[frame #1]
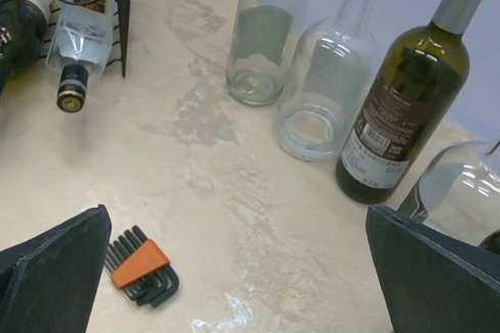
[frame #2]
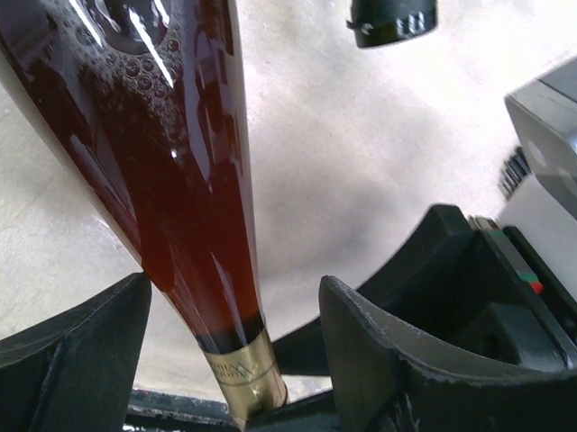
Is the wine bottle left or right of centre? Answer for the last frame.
left
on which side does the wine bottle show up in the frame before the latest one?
right
